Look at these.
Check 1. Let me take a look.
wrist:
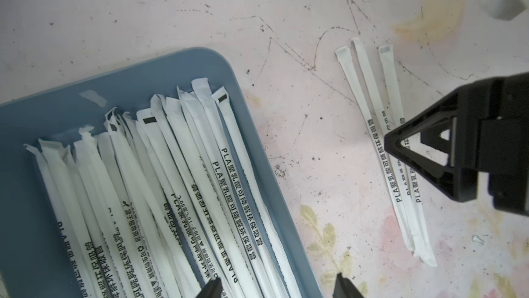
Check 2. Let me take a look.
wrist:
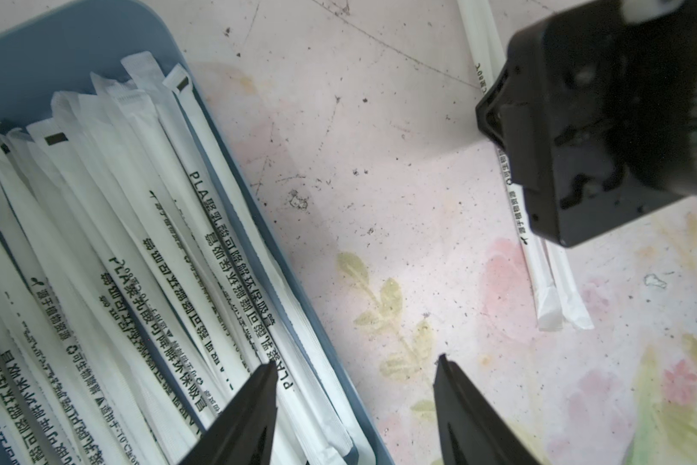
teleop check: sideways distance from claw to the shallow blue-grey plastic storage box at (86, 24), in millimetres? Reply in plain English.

123 mm to the left, roughly.

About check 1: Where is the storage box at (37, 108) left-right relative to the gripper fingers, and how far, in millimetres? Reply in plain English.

For the storage box at (37, 108): 174 mm to the left.

